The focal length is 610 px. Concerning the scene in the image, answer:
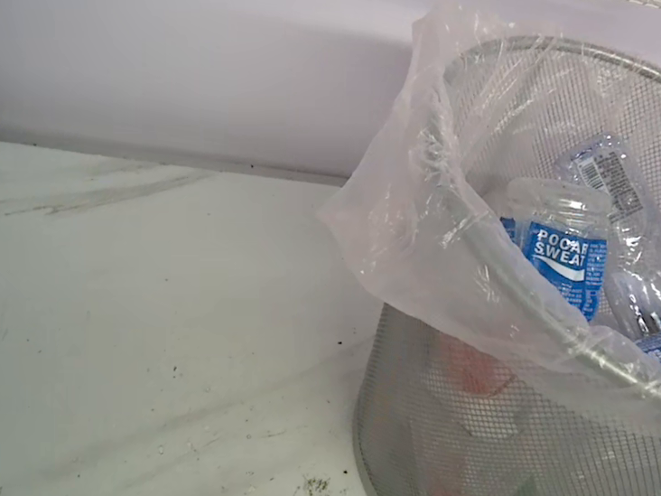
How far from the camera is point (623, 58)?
1.246 ft

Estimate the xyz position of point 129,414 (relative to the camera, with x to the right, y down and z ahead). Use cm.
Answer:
(-14.1, 11.3, 47.8)

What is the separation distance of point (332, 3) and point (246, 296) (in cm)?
26.2

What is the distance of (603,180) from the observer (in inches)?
15.74

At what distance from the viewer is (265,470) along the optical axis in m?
0.466

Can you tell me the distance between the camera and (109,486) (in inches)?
17.50

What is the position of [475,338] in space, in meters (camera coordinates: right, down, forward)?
(0.063, 0.036, 0.255)

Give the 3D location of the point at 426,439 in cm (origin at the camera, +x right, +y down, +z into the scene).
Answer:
(6.1, 10.7, 36.7)

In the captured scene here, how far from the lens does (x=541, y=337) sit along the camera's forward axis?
0.229 metres

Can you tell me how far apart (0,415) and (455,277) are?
362 millimetres

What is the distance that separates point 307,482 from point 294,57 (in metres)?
0.363

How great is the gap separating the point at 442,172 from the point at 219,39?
1.278ft

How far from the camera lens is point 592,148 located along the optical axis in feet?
1.315

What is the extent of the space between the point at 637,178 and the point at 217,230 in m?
0.378

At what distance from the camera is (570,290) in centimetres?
32.7

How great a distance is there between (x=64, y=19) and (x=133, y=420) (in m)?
0.335

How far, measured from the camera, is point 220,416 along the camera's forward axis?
487 millimetres

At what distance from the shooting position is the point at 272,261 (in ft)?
1.939
